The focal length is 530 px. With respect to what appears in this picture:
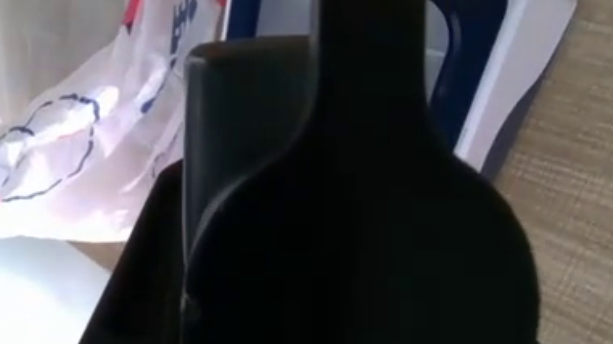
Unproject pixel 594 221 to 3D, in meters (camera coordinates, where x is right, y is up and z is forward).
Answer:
(0.092, -0.016, 0.183)

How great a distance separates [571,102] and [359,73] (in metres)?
0.150

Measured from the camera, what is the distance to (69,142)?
0.223 metres

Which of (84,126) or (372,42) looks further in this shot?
(84,126)

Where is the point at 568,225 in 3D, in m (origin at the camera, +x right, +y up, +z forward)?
(0.086, -0.018, 0.187)

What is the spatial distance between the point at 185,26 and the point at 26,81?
0.524ft

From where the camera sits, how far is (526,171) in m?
0.193

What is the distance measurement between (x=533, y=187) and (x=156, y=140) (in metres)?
0.170

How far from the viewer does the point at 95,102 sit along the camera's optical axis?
202mm

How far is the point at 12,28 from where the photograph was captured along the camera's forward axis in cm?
32.4

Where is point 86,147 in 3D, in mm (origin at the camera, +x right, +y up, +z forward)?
(-102, 12, 234)

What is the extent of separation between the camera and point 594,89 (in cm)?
18.0

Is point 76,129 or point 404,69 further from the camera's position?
point 76,129

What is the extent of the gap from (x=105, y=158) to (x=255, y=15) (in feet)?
0.388

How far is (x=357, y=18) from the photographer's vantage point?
0.057m

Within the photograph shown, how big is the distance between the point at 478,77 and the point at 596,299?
8.8cm

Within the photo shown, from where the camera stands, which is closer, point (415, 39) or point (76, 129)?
point (415, 39)

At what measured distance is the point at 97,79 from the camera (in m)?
0.194

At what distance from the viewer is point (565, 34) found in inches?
7.19

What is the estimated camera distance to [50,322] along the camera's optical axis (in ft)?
5.104

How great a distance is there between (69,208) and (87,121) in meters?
0.070

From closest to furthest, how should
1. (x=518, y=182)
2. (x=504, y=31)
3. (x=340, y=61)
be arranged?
(x=340, y=61) → (x=504, y=31) → (x=518, y=182)

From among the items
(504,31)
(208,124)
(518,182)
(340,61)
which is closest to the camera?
(340,61)
